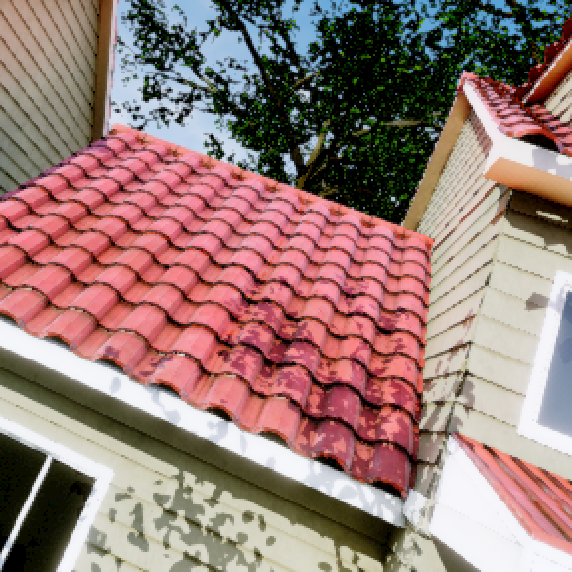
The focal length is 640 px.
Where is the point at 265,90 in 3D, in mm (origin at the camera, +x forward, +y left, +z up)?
(26917, 940, 8691)

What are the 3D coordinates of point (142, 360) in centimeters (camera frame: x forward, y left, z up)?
(603, 135, -64)

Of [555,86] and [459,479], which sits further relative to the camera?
[555,86]

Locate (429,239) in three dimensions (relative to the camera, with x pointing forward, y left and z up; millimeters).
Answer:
(9628, -2110, 765)

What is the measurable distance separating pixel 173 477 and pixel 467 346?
114 inches

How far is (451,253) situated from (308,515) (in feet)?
11.2

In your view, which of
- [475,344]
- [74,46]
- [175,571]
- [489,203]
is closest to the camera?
[475,344]

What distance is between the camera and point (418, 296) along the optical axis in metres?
8.19

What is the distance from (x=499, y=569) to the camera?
3733mm

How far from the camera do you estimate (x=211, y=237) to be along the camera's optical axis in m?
7.92

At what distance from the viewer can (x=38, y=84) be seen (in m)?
10.3

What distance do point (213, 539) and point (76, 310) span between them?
7.85ft

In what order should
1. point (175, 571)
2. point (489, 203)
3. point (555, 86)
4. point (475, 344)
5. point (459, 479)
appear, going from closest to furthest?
point (459, 479) → point (475, 344) → point (175, 571) → point (489, 203) → point (555, 86)

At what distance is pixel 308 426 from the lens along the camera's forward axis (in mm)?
6042

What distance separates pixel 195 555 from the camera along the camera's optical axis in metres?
6.10

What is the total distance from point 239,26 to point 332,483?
20678 mm

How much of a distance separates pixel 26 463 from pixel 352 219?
5363mm

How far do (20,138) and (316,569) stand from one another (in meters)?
8.25

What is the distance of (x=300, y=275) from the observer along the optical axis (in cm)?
793

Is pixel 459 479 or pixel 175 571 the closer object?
pixel 459 479

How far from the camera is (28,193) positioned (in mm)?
7515

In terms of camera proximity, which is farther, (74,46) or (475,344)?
(74,46)

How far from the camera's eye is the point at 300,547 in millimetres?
6140
